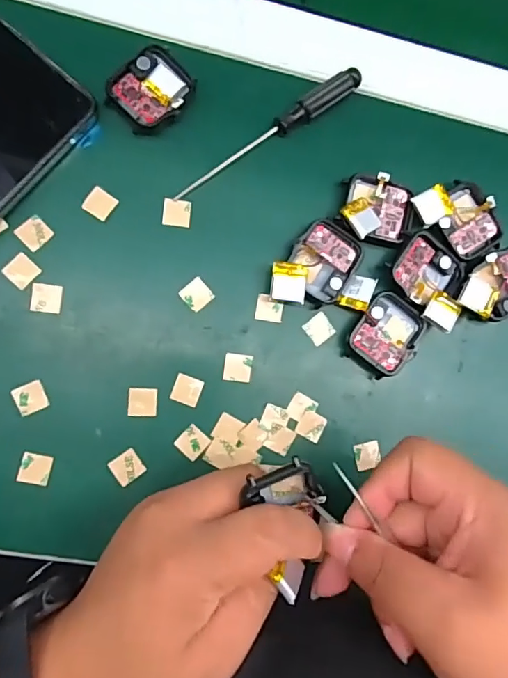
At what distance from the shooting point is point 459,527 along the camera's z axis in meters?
0.20

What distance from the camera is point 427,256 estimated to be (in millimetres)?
302

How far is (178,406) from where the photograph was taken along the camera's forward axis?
11.22 inches

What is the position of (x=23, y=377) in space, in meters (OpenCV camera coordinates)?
(-0.125, 0.021, 0.274)

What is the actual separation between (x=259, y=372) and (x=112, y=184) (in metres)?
0.14

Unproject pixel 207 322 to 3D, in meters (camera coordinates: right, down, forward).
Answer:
(-0.027, -0.009, 0.290)

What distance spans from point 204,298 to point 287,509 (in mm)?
130

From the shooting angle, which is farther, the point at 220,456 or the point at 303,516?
the point at 220,456

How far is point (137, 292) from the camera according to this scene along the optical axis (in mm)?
283

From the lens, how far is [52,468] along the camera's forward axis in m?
0.27

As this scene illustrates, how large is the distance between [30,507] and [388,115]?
1.016 ft

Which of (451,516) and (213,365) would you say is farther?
(213,365)

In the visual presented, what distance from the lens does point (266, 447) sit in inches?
11.42

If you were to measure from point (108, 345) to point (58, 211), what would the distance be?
0.08m

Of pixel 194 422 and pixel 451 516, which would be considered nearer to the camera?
pixel 451 516

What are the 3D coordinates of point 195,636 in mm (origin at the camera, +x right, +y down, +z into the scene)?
(-23, 116, 198)

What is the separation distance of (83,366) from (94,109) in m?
0.14

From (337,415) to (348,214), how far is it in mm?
117

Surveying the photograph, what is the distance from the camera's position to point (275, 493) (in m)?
0.24

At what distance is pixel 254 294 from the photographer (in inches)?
11.65

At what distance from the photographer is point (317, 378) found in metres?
0.30
